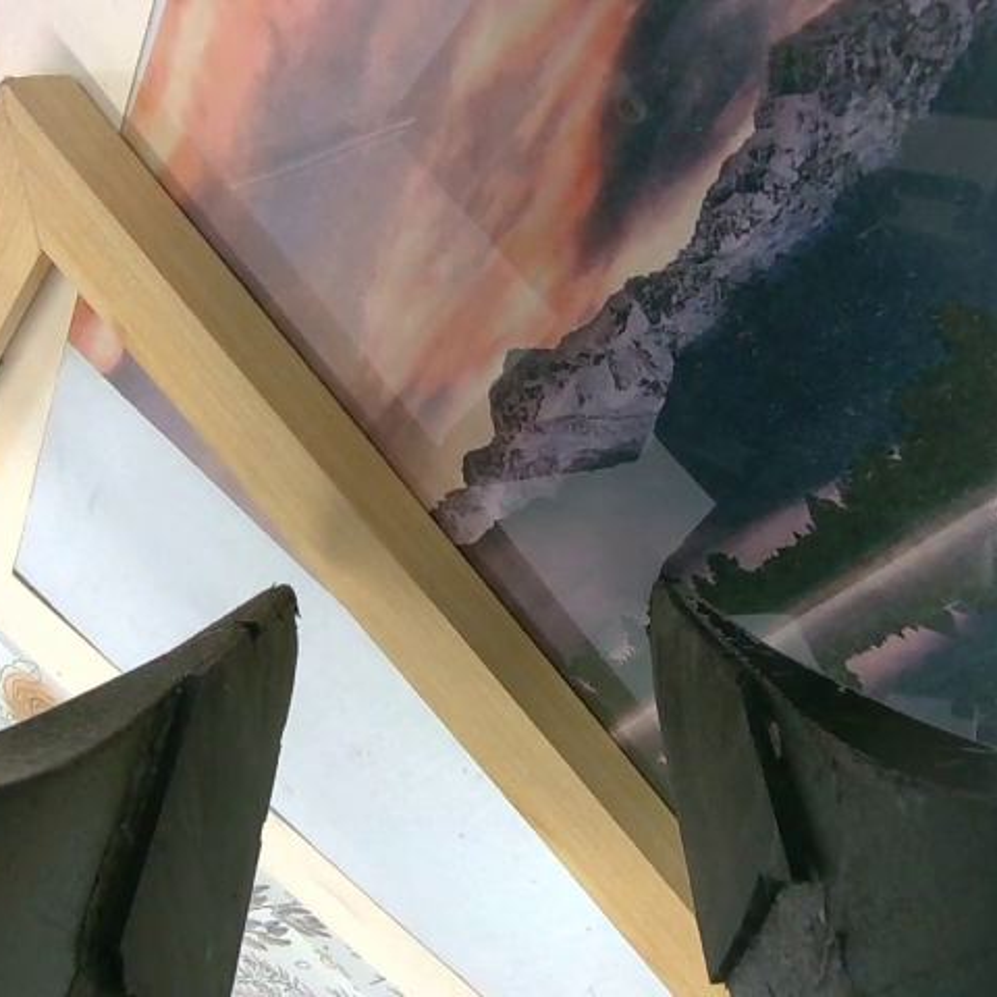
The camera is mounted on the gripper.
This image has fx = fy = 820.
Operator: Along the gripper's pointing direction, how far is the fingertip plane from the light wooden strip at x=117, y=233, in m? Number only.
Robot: 0.052
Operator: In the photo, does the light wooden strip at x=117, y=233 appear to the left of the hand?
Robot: yes
